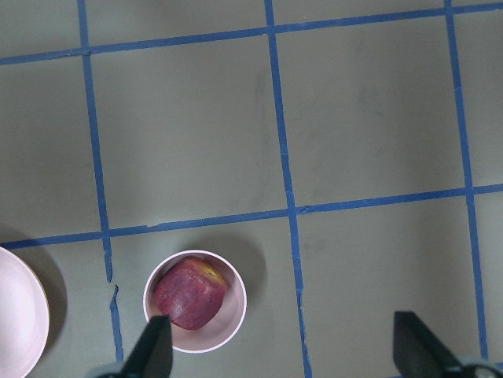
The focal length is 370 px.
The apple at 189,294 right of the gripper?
No.
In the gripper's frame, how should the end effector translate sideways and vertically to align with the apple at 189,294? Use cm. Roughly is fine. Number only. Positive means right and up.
(-9, -8)
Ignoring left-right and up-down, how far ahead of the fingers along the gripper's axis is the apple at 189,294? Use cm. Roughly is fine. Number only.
24
